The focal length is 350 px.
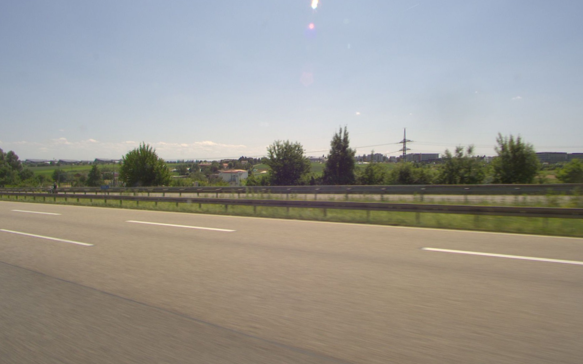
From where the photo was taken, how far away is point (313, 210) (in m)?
17.8

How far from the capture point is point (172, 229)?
11.9 m

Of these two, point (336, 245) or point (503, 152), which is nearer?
point (336, 245)

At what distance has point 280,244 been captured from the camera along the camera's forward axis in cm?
866

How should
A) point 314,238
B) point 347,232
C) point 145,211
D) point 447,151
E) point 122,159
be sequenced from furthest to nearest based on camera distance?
1. point 122,159
2. point 447,151
3. point 145,211
4. point 347,232
5. point 314,238

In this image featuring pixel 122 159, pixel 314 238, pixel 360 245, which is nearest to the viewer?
pixel 360 245

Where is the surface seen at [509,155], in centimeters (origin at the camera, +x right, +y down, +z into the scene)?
(1767, -204, 2789)

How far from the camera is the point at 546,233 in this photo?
10529mm

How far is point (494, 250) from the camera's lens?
798 cm

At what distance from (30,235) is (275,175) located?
1242 inches

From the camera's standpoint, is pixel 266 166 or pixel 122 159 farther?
pixel 122 159

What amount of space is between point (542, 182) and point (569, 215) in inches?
792

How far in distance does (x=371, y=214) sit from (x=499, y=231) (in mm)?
5513

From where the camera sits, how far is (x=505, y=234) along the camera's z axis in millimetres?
10609

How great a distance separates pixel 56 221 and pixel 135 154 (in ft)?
143

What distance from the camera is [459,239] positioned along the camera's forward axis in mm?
9654

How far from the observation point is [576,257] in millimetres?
7163

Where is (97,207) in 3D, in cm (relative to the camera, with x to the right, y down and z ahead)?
(-1273, 161, 2296)

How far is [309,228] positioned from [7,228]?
10.2 m

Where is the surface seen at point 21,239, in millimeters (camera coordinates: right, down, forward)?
(-7617, 1554, 9905)

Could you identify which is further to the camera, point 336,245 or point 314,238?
point 314,238

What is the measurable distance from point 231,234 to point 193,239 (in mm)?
1423

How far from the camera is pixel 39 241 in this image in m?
9.30
